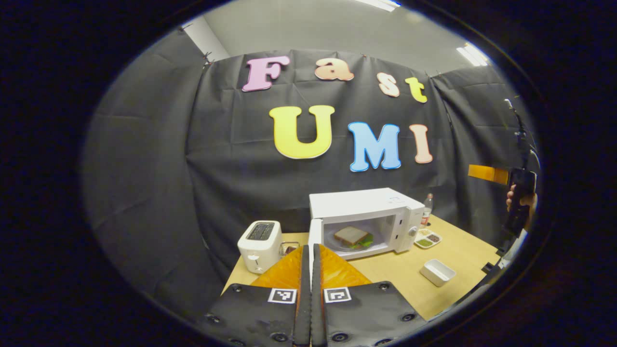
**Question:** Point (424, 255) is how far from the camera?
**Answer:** 0.452 meters

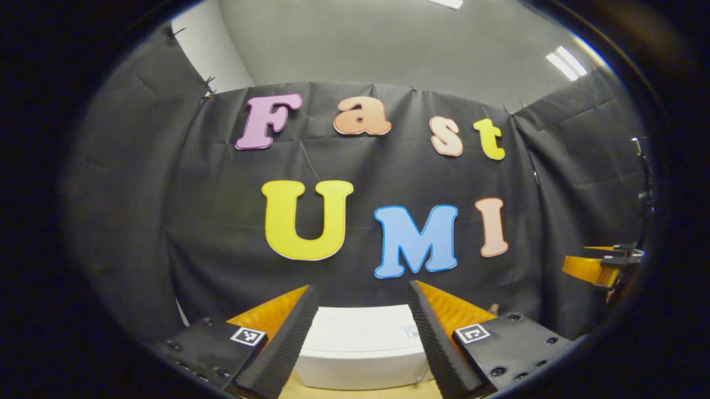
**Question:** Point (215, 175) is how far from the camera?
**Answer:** 0.677 meters

